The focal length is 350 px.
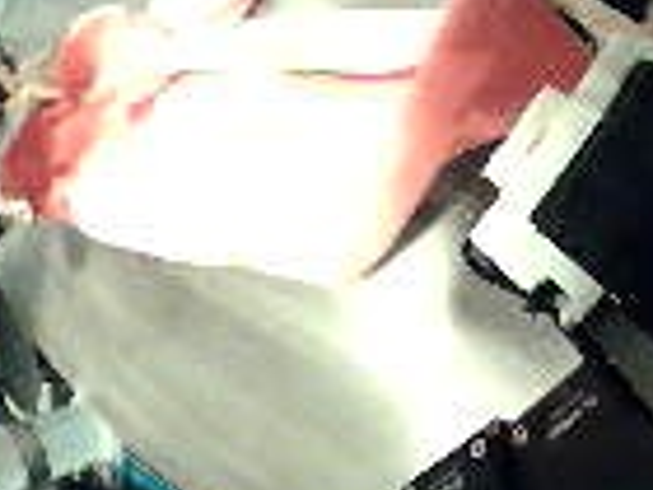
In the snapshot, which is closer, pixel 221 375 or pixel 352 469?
pixel 352 469

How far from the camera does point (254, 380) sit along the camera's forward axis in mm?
270

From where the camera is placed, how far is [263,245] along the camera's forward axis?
25.8 cm

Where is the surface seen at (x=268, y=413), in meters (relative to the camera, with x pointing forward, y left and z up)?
(0.265, 0.049, -0.134)

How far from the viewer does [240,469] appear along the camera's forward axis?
27.6cm

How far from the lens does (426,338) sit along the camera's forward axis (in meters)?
0.220

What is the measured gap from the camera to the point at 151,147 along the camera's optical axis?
0.303m

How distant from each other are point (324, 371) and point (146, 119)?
0.906 feet

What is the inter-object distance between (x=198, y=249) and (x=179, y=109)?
12.8 centimetres

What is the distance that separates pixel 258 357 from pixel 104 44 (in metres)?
0.354

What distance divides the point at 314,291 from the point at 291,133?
118 millimetres

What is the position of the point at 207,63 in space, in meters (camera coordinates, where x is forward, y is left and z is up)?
(0.269, 0.102, 0.151)

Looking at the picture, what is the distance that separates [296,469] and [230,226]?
201 millimetres

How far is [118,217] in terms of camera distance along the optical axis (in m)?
0.311

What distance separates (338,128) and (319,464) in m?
0.253

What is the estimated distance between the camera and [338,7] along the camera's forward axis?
0.252 metres

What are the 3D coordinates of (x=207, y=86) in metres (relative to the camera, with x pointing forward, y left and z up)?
(0.284, 0.105, 0.137)

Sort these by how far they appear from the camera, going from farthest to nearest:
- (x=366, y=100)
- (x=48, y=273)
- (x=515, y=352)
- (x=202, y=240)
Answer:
(x=48, y=273) > (x=202, y=240) > (x=366, y=100) > (x=515, y=352)

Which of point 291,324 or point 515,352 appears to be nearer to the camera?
point 515,352

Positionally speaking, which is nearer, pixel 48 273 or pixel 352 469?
pixel 352 469

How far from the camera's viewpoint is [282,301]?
0.262m

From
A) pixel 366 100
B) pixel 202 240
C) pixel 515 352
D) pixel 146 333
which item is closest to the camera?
pixel 515 352

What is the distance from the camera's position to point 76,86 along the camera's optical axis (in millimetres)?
319
